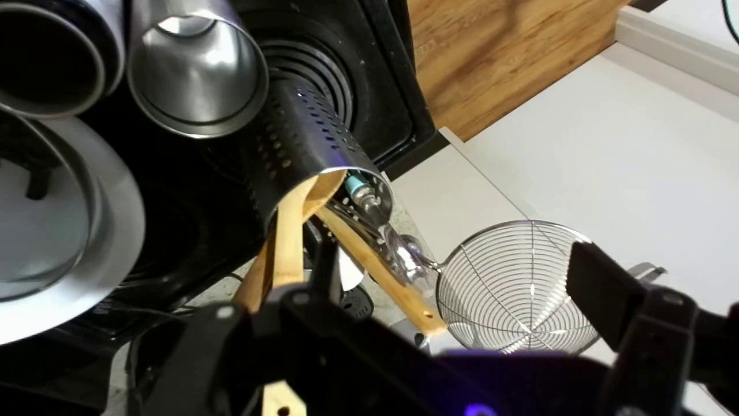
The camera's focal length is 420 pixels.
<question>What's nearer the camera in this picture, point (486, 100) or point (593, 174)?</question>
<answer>point (593, 174)</answer>
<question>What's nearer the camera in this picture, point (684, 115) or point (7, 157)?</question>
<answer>point (7, 157)</answer>
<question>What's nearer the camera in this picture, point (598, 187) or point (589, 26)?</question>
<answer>point (598, 187)</answer>
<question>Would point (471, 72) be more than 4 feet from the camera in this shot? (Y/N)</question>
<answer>Y.</answer>
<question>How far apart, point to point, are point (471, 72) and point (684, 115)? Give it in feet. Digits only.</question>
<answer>2.9</answer>
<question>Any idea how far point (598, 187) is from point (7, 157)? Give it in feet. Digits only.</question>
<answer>5.6</answer>
